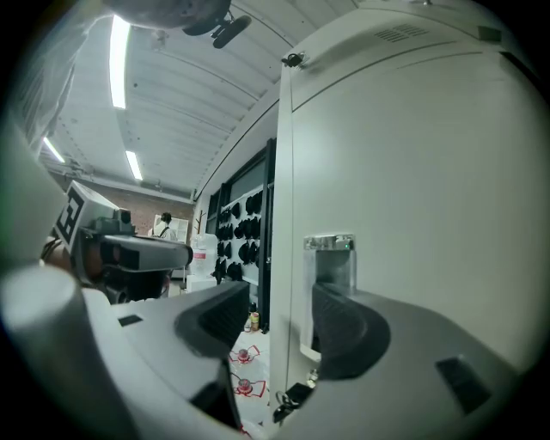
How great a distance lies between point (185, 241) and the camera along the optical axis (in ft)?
11.596

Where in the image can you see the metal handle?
[334,257]

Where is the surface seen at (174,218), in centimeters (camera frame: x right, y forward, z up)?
(-335.6, 346.1, 1.5)

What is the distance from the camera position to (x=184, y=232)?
3.572 meters

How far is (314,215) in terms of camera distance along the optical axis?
110mm

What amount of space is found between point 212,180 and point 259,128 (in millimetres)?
1798

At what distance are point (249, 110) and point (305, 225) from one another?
6.416ft

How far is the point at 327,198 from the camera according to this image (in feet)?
0.337

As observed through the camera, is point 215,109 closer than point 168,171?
Yes

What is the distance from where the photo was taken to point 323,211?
104mm

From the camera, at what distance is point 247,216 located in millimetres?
1772

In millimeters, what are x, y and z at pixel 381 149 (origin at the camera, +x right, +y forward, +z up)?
(73, 73, 50)

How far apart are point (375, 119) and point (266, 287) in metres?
1.356

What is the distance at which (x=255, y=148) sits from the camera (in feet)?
5.700

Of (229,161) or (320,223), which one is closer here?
(320,223)

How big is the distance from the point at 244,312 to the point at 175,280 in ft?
15.602

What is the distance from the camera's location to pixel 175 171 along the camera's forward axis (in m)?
2.661

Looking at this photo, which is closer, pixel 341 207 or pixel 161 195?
pixel 341 207
